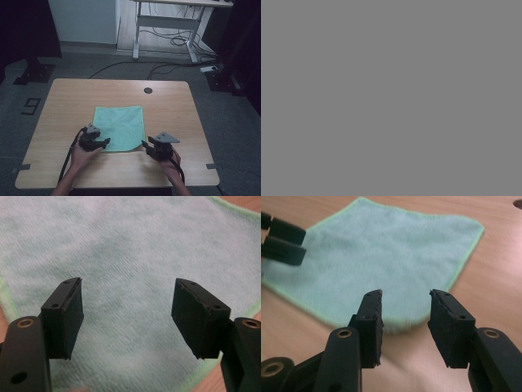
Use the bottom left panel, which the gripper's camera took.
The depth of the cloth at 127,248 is sixteen centimetres.
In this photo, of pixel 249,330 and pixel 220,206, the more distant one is pixel 220,206.
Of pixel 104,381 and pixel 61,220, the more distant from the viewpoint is pixel 61,220.
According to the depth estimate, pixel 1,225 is fourteen centimetres from the camera.
